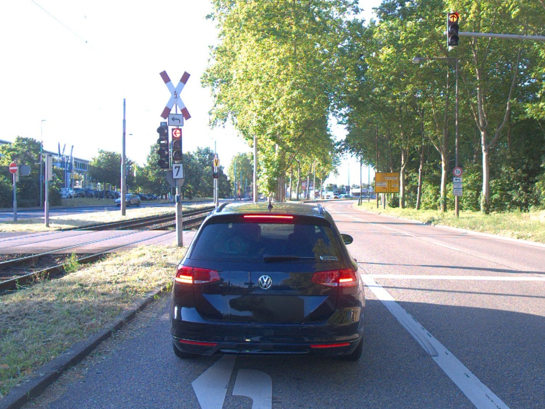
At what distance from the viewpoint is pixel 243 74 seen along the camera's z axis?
39757 mm

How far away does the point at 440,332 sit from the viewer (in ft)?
22.8

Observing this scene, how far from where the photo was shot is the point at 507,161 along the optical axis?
1987 inches

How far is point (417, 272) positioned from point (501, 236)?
14199mm

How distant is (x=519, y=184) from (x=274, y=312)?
4975 centimetres

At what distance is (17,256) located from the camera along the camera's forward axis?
15.4 m

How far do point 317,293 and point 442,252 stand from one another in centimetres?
1353

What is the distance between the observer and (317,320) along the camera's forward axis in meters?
4.68

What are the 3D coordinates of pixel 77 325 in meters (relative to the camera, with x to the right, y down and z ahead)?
(-2.12, 1.26, 6.50)

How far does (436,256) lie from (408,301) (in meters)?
7.46

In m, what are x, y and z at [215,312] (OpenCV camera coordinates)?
(-0.45, 0.82, 4.70)

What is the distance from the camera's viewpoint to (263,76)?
36.8 metres

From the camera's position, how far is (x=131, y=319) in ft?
23.6

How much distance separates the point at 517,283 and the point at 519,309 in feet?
9.17

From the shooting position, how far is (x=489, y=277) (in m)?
11.6

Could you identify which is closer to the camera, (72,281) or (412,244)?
(72,281)

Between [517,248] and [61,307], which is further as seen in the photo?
[517,248]

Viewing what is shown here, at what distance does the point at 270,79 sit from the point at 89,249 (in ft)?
69.4

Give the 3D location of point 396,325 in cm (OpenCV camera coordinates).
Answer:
(154, 143, 723)

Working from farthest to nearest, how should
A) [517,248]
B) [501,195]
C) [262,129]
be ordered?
[501,195] > [262,129] > [517,248]

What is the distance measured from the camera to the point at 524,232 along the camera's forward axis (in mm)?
23298

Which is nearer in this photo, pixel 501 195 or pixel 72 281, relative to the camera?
pixel 72 281

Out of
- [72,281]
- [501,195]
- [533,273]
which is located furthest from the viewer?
[501,195]
